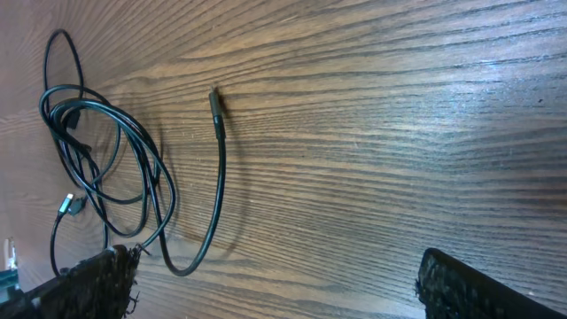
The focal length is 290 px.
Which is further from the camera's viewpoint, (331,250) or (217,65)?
(217,65)

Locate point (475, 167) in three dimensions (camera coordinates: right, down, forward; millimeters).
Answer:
(86, 4, 127)

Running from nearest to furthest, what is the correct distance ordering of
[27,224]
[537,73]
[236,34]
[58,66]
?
1. [537,73]
2. [236,34]
3. [58,66]
4. [27,224]

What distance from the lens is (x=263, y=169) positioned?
20.0 cm

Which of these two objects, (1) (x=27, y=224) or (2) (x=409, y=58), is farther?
(1) (x=27, y=224)

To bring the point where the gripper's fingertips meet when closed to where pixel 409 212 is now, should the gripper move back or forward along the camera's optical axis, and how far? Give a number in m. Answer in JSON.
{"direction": "forward", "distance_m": 0.051}

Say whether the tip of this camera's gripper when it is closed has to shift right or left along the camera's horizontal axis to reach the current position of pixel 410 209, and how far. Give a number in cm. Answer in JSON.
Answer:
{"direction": "right", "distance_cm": 6.6}

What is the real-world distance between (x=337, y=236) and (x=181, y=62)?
0.613ft

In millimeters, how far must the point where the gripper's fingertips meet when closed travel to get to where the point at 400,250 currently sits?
85

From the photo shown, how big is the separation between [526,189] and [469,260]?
40 mm

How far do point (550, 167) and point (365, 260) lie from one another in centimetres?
9.4

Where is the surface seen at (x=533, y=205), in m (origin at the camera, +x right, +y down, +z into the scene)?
(0.103, 0.019, 0.116)

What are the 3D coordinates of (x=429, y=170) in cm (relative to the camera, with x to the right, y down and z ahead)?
(7.2, 0.6, 13.8)

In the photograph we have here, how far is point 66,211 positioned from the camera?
16.81 inches

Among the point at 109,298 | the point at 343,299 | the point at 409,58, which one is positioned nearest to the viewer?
the point at 109,298

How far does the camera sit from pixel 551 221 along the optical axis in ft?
0.373

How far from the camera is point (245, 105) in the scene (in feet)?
0.668

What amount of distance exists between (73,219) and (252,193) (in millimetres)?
386

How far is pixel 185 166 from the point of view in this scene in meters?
0.253

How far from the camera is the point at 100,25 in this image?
12.58 inches

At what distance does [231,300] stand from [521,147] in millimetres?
221

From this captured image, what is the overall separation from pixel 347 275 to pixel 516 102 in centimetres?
12.1

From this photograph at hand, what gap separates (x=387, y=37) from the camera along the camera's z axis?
0.468ft

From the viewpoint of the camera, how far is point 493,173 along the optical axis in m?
0.123

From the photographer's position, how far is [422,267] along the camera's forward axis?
0.311 ft

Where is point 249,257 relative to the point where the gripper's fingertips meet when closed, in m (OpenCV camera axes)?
(-0.024, 0.041, 0.124)

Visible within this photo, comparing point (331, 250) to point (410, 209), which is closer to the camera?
point (410, 209)
